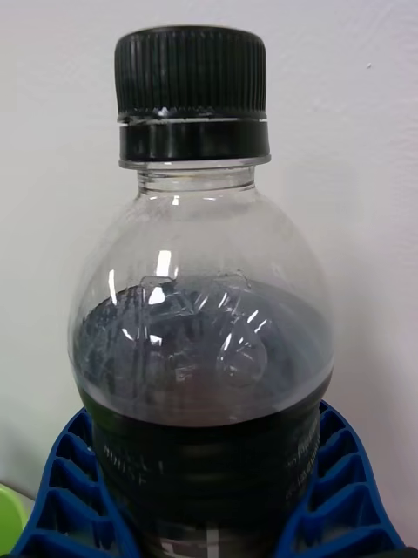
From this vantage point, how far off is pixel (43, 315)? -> 12 in
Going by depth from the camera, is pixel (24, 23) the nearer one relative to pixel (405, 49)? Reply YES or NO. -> NO
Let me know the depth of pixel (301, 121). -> 6 in
